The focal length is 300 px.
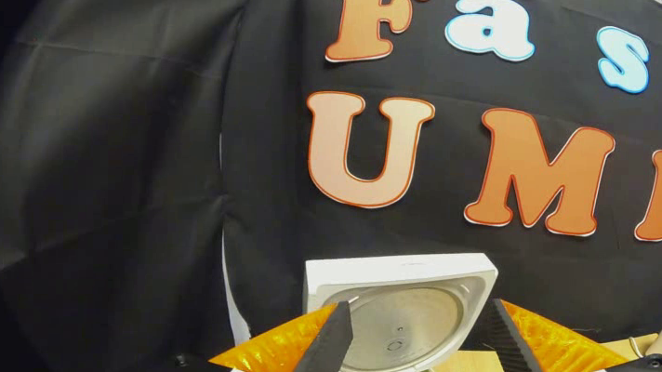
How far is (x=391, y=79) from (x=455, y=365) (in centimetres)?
81.5

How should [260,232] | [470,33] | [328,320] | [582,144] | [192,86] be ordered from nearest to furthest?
1. [328,320]
2. [582,144]
3. [470,33]
4. [192,86]
5. [260,232]

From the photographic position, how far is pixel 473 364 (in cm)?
53.9

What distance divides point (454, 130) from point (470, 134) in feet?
0.13

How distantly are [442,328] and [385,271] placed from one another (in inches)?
5.91

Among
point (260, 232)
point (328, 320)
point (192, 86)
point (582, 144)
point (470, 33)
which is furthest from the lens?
point (260, 232)

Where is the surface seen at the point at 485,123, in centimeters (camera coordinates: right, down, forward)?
(34.6, -16.7, 59.8)

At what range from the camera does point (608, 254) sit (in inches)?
19.59

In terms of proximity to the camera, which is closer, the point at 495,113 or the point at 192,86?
the point at 495,113

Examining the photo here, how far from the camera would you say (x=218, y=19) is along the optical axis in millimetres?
715

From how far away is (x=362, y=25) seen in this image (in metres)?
0.70

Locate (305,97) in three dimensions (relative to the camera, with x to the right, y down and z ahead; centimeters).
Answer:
(-8.0, -27.1, 78.5)

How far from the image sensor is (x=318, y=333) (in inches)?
4.77

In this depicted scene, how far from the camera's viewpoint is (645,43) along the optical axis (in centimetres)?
38.2

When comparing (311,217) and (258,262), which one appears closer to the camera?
(311,217)

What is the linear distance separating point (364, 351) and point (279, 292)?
67.6 cm

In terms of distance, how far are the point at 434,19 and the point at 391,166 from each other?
457mm

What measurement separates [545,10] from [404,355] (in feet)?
3.10

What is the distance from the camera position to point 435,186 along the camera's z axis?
2.179 ft

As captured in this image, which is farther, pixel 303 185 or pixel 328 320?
pixel 303 185

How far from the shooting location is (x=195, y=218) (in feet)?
2.62

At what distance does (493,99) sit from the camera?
0.59 m

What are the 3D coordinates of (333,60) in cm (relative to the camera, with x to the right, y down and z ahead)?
(-1.2, -37.5, 73.5)
